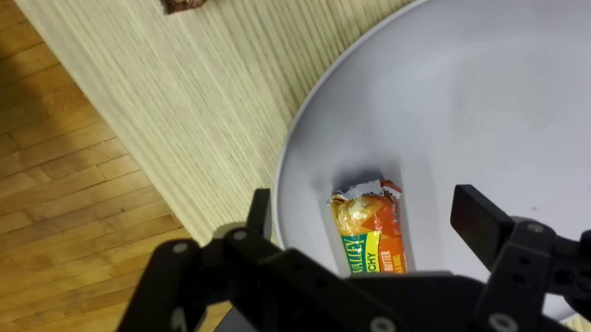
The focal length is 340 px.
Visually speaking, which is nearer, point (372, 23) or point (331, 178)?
point (372, 23)

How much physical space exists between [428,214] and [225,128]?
0.476 feet

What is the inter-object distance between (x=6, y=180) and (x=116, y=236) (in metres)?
0.383

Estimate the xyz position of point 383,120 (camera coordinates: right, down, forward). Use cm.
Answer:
(5.1, -2.8, 20.2)

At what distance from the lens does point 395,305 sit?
8.7 centimetres

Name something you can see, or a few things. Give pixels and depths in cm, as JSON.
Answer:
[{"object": "round grey plate", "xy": [438, 110], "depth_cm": 19.9}, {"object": "orange-and-yellow wrapped snack bar", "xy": [369, 226], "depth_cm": 19.6}]

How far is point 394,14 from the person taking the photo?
0.175 meters

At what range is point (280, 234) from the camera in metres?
0.223

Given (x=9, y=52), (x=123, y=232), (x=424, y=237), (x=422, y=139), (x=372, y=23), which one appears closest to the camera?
(x=372, y=23)

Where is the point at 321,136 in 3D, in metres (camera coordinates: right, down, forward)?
(0.014, -0.018, 0.205)

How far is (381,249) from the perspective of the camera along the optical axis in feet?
0.663

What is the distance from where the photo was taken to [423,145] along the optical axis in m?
0.208

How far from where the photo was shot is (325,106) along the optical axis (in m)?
0.197

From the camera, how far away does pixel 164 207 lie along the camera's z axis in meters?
1.135

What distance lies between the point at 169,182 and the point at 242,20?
114 millimetres

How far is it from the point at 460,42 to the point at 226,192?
0.165 metres

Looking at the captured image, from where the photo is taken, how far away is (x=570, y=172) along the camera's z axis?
21.4 cm

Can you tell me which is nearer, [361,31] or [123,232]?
[361,31]
